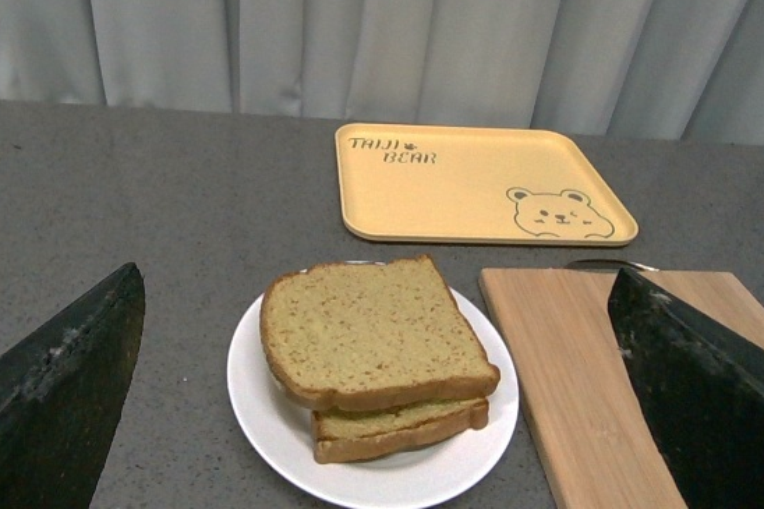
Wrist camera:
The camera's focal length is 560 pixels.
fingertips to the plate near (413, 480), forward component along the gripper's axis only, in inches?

Estimated 4 inches.

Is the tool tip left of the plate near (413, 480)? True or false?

true

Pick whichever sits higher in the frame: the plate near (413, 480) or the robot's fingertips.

In the frame, the robot's fingertips appear higher than the plate near (413, 480).

